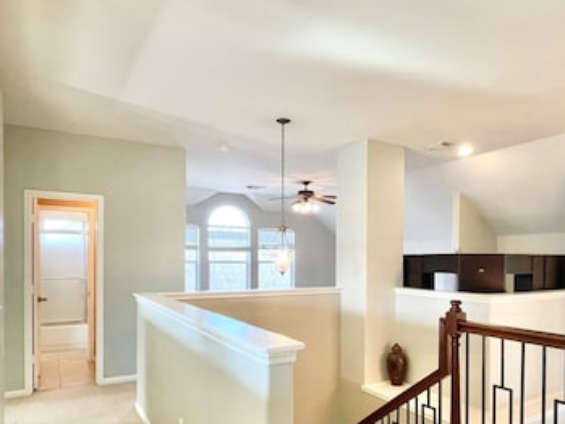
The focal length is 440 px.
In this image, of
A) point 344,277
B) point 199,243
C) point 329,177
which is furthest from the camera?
point 199,243

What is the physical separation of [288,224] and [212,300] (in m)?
6.24

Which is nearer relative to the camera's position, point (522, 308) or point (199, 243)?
point (522, 308)

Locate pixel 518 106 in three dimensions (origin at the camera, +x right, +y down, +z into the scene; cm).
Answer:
(209, -91, 381)

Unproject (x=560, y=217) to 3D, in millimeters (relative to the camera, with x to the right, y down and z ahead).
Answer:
(3750, 93, 5579)

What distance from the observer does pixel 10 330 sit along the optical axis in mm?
4632

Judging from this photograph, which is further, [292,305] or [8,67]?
[292,305]

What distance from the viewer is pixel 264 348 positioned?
1649 mm

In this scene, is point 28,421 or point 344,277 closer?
point 28,421

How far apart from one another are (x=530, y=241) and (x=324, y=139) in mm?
3600

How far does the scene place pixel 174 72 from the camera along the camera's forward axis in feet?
11.2

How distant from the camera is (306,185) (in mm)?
7219

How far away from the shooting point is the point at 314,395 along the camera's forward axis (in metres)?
4.96

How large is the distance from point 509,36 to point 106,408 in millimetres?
4489

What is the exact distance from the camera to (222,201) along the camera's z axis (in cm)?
1012

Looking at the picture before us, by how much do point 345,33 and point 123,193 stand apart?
11.3 ft

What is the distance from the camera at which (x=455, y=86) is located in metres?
3.47

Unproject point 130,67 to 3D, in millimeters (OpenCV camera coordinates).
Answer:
(-1060, -1001, 3388)

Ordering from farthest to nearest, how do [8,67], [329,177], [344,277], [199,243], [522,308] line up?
[199,243]
[329,177]
[344,277]
[522,308]
[8,67]

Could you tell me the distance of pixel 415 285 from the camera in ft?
16.6

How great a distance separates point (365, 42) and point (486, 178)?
377 cm

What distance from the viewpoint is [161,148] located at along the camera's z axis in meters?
5.54

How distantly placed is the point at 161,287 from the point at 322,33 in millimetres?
3656
